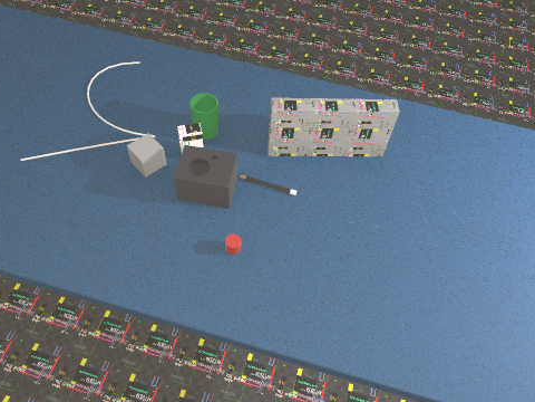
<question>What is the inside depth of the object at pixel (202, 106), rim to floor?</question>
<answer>77 mm</answer>
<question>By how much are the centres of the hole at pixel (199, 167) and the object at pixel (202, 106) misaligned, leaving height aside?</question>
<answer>158 mm</answer>
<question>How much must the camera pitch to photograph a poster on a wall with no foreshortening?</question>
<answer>56°</answer>
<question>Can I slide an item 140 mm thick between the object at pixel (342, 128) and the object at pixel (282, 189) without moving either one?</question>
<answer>No</answer>
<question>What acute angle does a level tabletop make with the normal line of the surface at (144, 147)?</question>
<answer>90°</answer>
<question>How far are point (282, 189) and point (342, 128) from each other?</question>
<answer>168 mm</answer>
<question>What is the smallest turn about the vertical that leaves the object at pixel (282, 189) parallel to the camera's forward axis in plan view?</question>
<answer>76°</answer>
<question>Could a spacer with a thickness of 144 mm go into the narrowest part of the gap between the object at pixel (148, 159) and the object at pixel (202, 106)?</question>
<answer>No</answer>
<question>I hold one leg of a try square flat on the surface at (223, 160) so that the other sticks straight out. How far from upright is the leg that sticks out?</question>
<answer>1°</answer>
